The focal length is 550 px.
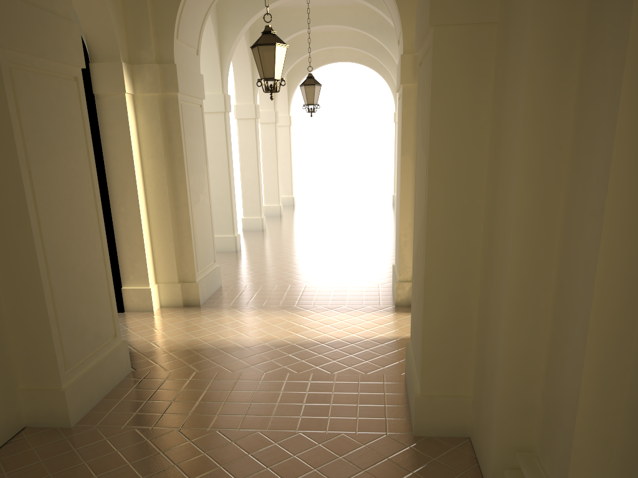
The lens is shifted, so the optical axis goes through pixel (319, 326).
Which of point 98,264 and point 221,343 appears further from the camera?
point 221,343

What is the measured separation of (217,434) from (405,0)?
6903 mm

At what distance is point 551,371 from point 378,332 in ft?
15.0

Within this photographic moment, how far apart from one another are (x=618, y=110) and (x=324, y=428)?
149 inches

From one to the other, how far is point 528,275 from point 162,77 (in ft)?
24.0

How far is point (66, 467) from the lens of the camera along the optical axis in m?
4.95

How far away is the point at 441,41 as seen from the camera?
426 centimetres

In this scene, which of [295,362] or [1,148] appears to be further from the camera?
[295,362]

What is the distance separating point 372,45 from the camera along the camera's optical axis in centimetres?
1990

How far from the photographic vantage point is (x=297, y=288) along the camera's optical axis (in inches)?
429

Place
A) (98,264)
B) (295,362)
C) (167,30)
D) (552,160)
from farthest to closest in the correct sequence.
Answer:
1. (167,30)
2. (295,362)
3. (98,264)
4. (552,160)

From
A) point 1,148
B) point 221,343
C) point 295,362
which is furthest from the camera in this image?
point 221,343

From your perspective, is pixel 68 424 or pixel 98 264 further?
pixel 98 264

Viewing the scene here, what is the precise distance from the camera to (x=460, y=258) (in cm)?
478

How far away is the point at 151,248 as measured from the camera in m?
9.57

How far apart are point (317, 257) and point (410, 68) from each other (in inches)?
238

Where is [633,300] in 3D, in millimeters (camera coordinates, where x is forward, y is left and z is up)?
(3020, -1740, 139)

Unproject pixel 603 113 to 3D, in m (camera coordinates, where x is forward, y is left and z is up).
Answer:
(2.91, -1.52, 1.13)

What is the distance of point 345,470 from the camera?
478cm

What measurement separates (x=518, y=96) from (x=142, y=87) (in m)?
6.98

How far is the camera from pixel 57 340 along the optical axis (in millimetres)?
5476

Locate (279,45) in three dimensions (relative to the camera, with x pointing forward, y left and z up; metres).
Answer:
(6.91, 0.50, 3.56)

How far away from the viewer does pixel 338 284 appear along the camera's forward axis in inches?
439
